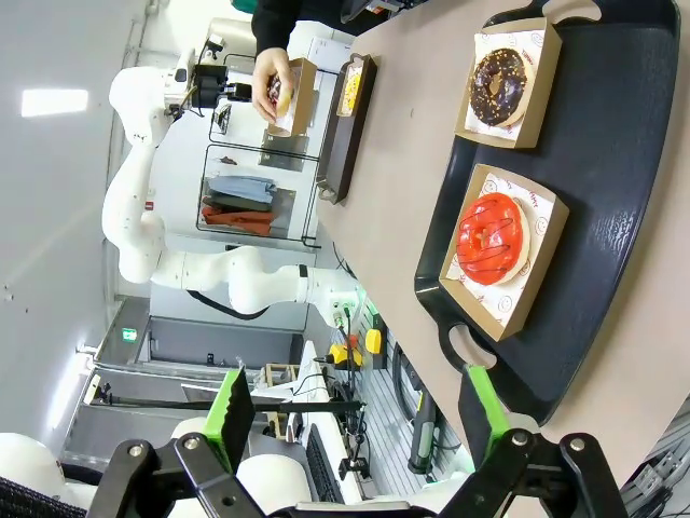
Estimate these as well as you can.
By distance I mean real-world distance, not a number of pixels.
how far away is the spot at x=595, y=490 from the spot at x=207, y=327
=> It's about 16.9 ft.
What's the range from the camera to the spot at x=336, y=163?
=> The spot at x=336, y=163 sits about 3.5 ft away.
Figure out whether the spot at x=67, y=340 or the spot at x=138, y=43 is nearer the camera.
=> The spot at x=67, y=340 is the nearer one.
From where this photo was taken, how far away is the spot at x=595, y=490?
=> Looks like 0.2 ft.
Tell me if the spot at x=17, y=237 is beyond 5 ft from the camera.
=> yep
Depth estimate for the spot at x=207, y=327, please.
=> That's 15.8 ft.
